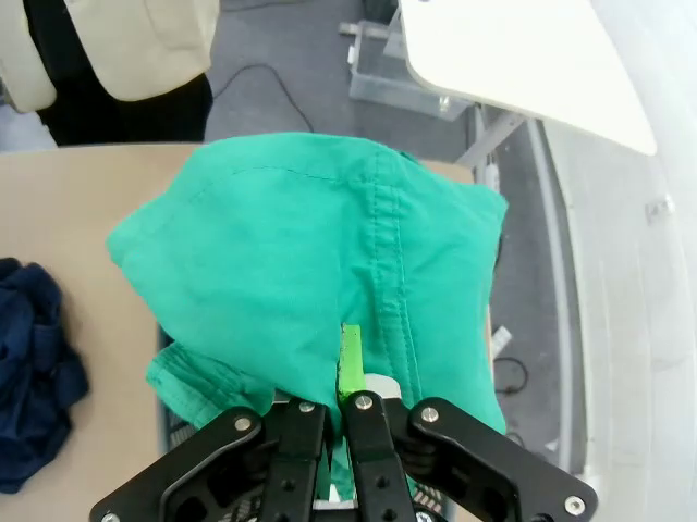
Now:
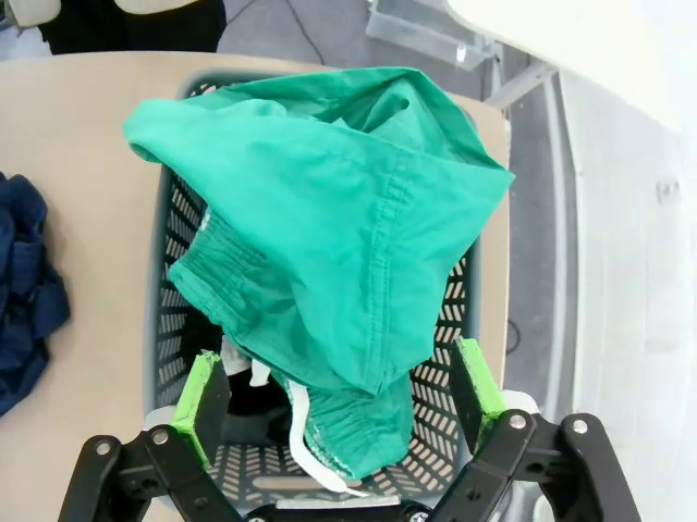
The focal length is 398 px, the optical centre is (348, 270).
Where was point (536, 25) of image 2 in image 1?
[500, 75]
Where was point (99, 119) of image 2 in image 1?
[102, 209]
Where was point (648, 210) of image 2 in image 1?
[640, 232]
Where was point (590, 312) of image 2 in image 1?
[595, 341]
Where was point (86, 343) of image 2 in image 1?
[105, 412]
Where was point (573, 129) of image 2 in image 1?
[559, 163]
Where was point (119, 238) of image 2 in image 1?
[128, 319]
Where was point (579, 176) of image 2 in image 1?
[570, 209]
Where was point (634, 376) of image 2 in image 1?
[645, 397]
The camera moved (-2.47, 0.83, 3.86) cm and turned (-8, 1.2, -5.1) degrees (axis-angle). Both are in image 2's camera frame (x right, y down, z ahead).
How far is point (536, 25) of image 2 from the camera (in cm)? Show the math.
Same point in image 1: (500, 75)
Lens distortion: too large to triangulate
Depth ≈ 49.5 cm
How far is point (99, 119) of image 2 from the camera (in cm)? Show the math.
Same point in image 1: (102, 209)
Lens distortion: too large to triangulate
Depth ≈ 33.1 cm
